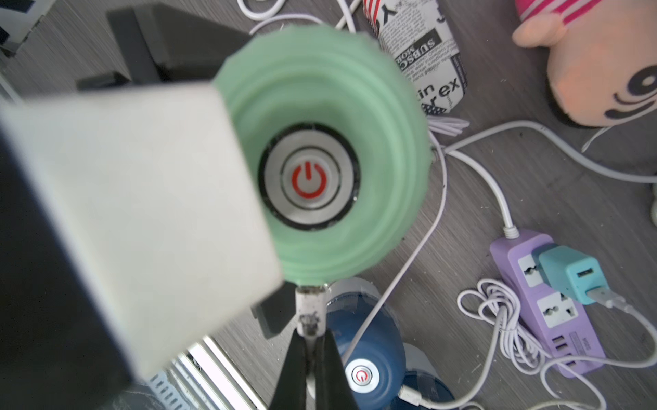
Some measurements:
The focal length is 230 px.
Check if the purple power strip seen at x=544, y=305 is closer to camera than the teal adapter seen at x=569, y=275. (Y/N) -> N
In this image, is the spot at pixel x=318, y=189 over 16 centimetres away from the camera? (Y/N) -> N
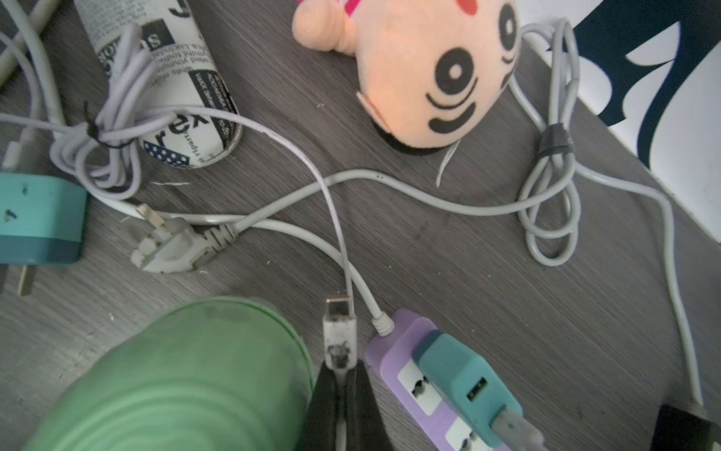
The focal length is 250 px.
Check if the spot at pixel x=171, y=186 is closer to camera than the spot at pixel x=525, y=186. (Y/N) -> Y
In this image, is the purple power strip seen at x=391, y=350 over 30 centimetres away from the camera? (Y/N) -> N
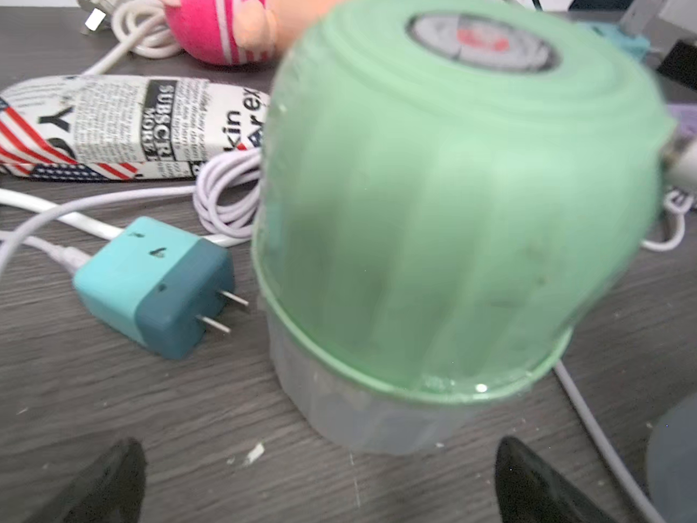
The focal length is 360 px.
Check if the loose teal plug adapter seen at x=156, y=285 is closer to camera than the spot at pixel x=299, y=335. (Y/N) -> N
In this image, is the spot at pixel x=143, y=466 over 5 centimetres away from the camera? (Y/N) -> Y
